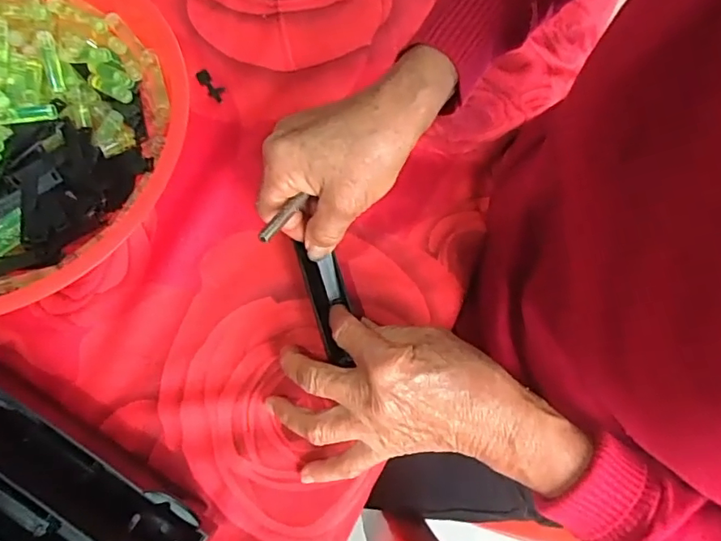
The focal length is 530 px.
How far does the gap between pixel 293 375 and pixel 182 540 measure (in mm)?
104

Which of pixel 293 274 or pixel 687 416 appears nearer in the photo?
pixel 687 416

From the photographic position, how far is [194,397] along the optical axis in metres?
0.347

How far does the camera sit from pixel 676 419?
214 millimetres

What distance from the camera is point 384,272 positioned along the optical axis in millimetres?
375

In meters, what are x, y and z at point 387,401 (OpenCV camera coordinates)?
(0.014, 0.070, 0.285)

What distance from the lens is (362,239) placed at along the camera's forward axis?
1.249ft

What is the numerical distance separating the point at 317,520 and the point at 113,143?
0.927ft

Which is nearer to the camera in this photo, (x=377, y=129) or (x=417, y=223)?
(x=377, y=129)

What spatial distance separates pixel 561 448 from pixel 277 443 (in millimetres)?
171

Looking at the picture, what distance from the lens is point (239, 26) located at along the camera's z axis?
0.430 metres

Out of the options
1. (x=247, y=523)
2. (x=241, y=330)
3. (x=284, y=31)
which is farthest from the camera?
(x=284, y=31)

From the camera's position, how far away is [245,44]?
423 millimetres

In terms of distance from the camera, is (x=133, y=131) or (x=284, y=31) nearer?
(x=133, y=131)

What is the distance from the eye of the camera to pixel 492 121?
1.352ft

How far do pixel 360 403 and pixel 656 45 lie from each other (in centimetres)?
21.8

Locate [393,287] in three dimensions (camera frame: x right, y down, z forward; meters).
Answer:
(0.023, 0.012, 0.371)

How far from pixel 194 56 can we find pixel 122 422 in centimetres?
27.5

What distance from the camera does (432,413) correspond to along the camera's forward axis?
28.7 cm

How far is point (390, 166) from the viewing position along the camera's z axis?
0.296 meters

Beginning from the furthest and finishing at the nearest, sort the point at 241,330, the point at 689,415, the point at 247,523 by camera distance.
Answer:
the point at 241,330
the point at 247,523
the point at 689,415

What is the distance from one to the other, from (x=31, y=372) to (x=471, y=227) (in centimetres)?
31.0

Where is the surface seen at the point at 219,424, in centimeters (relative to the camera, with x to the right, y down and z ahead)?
(-9.0, 9.9, 34.2)
